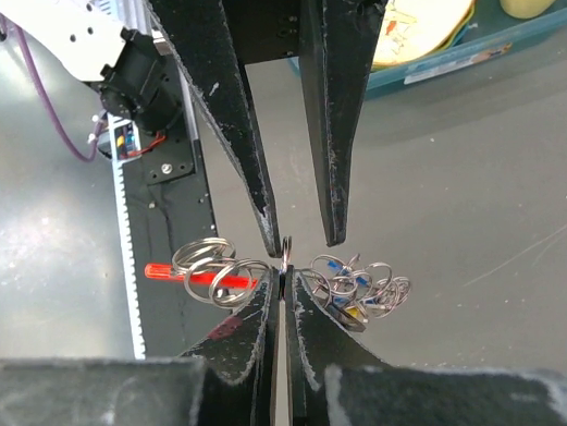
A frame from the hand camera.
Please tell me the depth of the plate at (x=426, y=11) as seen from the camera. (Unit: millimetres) 510
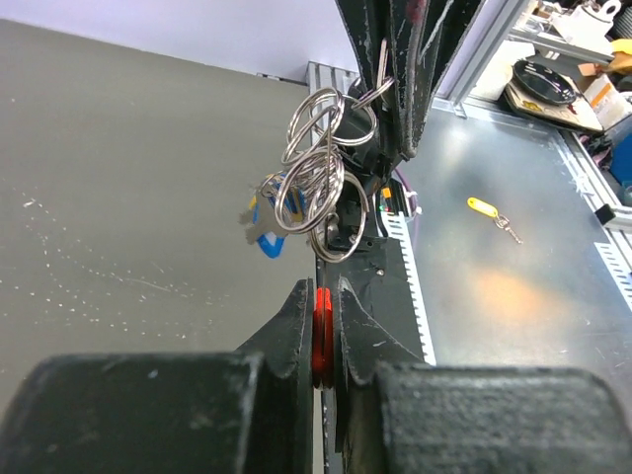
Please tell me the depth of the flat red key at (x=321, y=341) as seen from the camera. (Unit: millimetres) 92
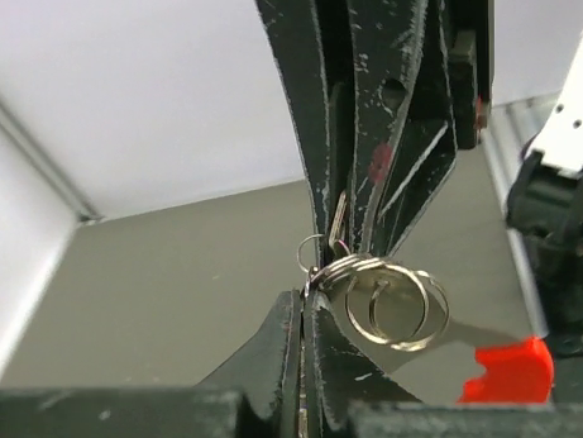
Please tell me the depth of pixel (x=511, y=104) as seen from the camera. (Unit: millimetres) 732
